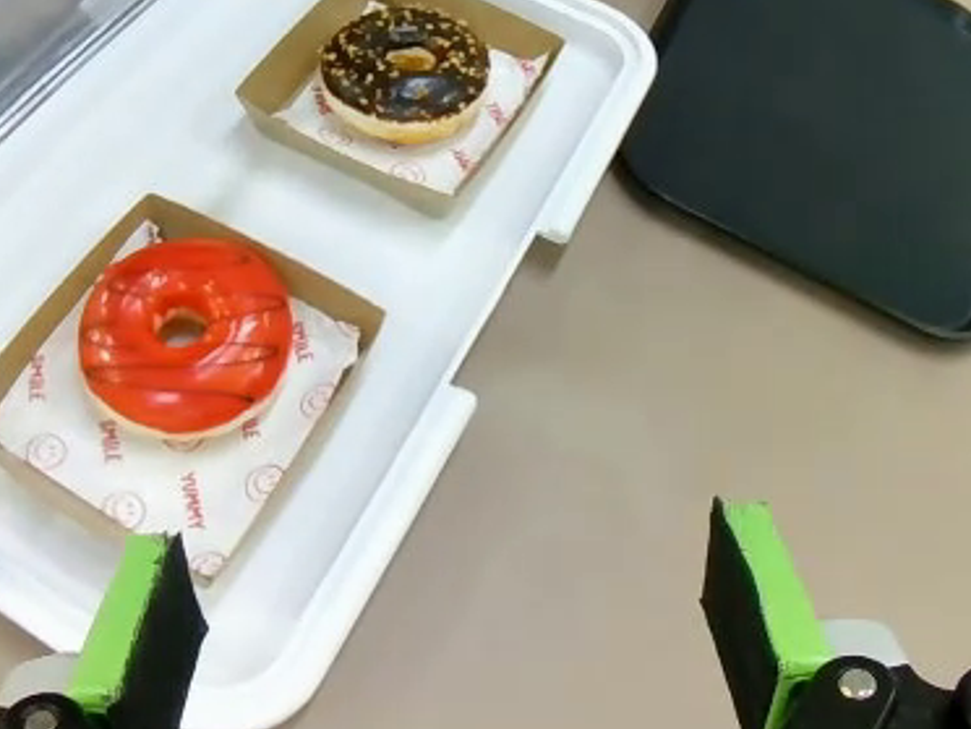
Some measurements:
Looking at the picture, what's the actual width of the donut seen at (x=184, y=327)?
About 0.091 meters.

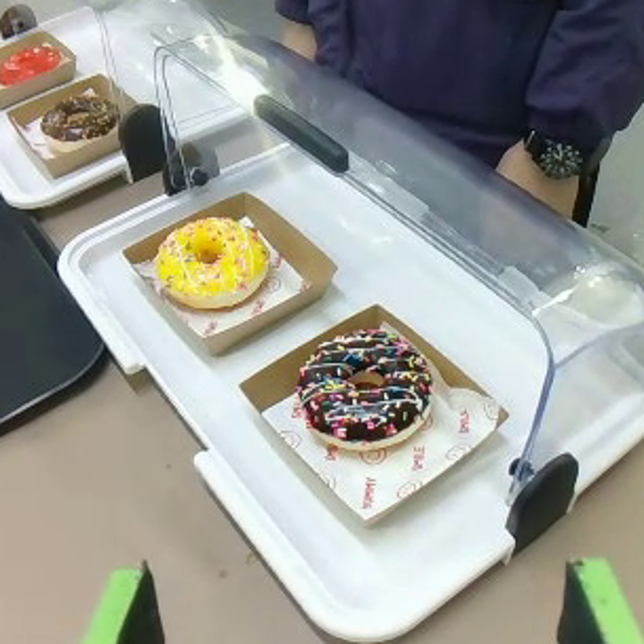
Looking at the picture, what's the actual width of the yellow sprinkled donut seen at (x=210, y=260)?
About 0.095 meters.

